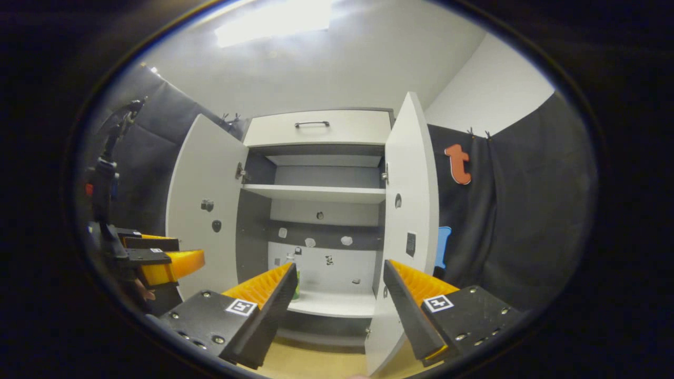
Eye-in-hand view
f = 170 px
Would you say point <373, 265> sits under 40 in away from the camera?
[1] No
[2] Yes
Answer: [2]
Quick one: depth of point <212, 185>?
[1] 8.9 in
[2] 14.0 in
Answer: [2]
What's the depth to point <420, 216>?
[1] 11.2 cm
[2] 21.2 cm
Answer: [2]
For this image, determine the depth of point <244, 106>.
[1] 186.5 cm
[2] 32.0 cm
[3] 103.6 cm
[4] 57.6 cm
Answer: [1]
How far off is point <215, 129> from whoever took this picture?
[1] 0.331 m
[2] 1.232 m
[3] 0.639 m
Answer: [1]
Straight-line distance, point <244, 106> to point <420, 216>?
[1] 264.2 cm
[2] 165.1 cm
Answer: [1]
